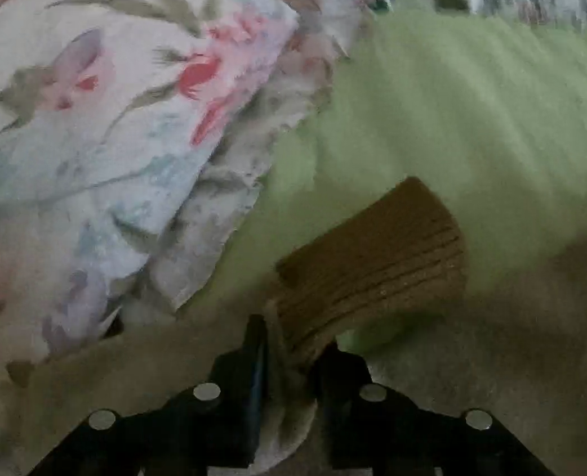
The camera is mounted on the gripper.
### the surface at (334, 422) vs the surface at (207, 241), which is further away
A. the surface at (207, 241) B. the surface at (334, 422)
A. the surface at (207, 241)

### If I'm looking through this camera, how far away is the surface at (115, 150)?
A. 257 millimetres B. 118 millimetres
B. 118 millimetres

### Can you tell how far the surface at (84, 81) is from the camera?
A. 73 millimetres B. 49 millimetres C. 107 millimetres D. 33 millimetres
C. 107 millimetres

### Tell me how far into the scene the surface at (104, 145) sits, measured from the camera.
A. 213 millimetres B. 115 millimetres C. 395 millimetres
B. 115 millimetres

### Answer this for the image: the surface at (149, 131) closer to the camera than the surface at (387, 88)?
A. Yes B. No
A. Yes

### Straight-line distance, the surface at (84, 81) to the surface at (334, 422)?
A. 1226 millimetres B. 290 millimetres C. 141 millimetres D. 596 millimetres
C. 141 millimetres

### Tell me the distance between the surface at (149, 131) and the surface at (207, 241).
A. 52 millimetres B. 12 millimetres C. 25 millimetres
A. 52 millimetres

